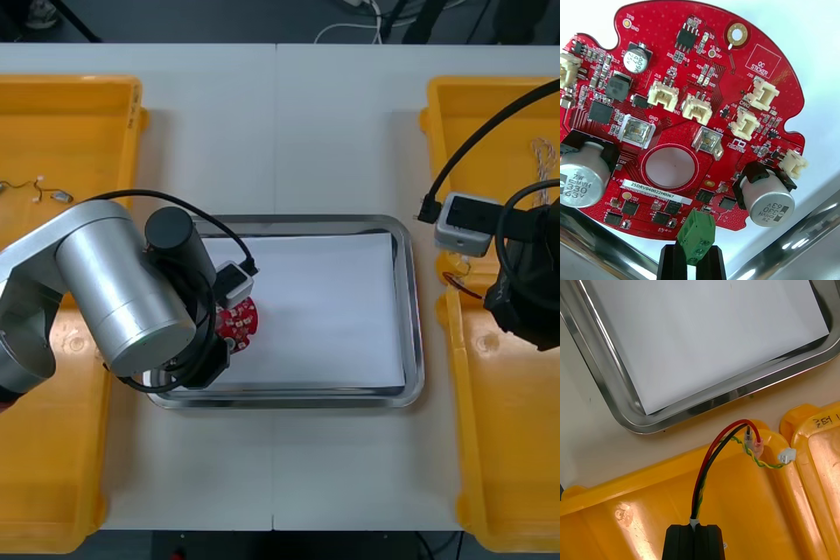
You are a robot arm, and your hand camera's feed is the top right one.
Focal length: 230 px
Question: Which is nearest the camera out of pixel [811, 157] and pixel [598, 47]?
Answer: Going with pixel [598, 47].

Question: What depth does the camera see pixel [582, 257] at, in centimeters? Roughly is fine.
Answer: The depth is 11 cm.

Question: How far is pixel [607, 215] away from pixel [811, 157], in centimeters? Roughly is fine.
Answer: It's about 10 cm.

